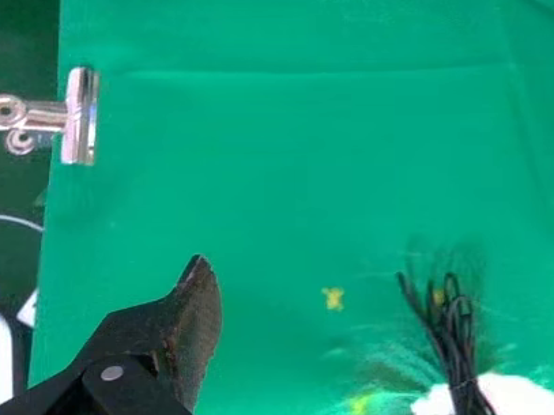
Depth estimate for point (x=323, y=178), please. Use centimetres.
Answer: Around 40.8 cm.
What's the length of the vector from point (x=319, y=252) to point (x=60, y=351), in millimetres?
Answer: Just about 162 mm.
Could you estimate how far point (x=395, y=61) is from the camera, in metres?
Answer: Roughly 0.453 m.
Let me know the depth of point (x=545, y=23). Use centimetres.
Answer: It's 47.4 cm away.
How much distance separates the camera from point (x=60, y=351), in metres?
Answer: 0.358 m from the camera.
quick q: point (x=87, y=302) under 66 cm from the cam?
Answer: Yes.
